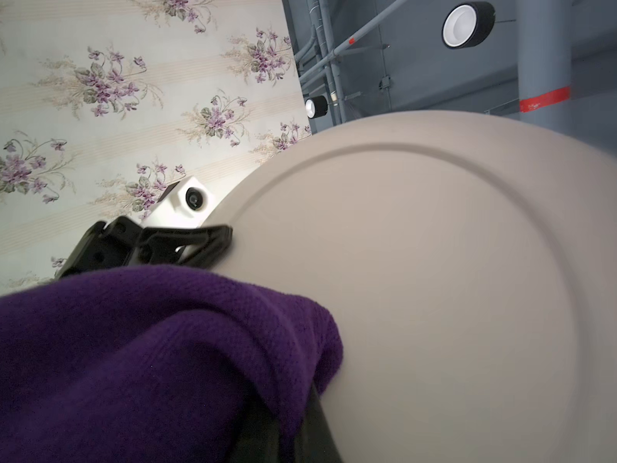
[INFO] farther-by the point at (3, 176) vs the point at (398, 215): 30 cm
[INFO] farther-by the point at (220, 155) vs the point at (75, 143): 15 cm
[INFO] farther-by the point at (571, 86) vs the point at (520, 186): 114 cm
[INFO] distance from camera to the point at (570, 45): 120 cm
[INFO] measured distance the point at (571, 86) to the point at (75, 143): 185 cm
